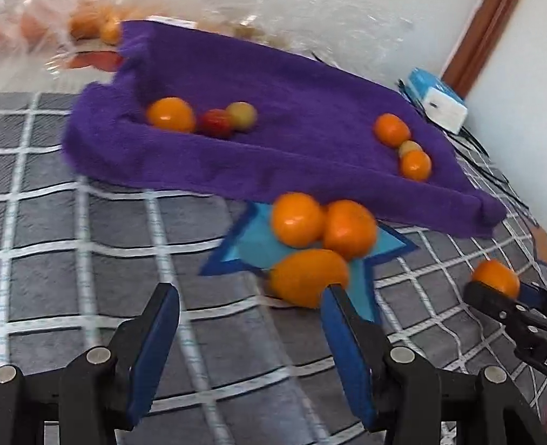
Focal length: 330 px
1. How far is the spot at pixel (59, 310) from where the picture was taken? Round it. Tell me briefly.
12 cm from the camera.
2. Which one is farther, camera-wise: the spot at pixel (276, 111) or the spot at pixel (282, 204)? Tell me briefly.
The spot at pixel (276, 111), by depth.
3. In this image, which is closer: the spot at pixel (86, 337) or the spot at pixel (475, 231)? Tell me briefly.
The spot at pixel (86, 337).
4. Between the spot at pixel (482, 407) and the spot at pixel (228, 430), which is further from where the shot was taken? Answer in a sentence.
I'd go with the spot at pixel (228, 430).
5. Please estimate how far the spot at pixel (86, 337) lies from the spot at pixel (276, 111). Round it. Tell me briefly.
25 cm
